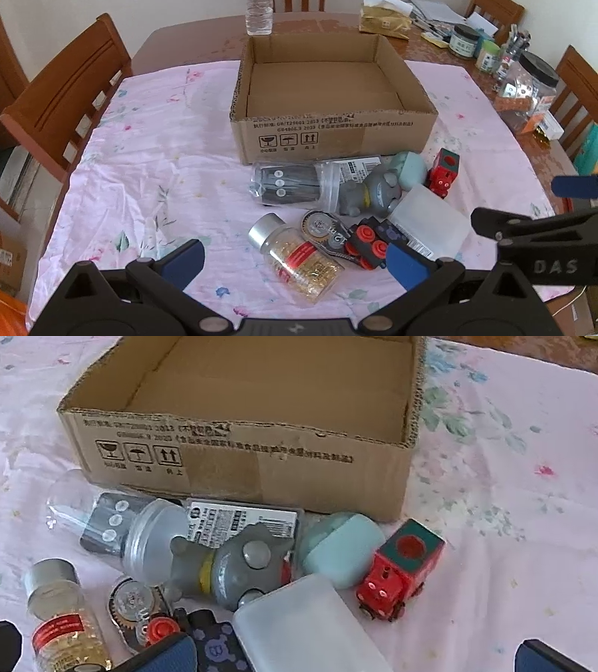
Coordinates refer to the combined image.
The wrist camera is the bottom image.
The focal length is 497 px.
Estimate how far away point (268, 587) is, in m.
0.28
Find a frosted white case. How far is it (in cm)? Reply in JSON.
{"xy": [317, 665], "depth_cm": 25.2}
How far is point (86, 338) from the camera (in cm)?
47.9
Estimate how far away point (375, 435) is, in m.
0.39
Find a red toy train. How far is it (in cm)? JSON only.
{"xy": [400, 574], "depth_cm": 27.9}
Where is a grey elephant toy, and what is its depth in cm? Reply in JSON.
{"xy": [235, 569], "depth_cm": 27.2}
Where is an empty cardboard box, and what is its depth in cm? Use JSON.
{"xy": [240, 462], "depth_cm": 31.7}
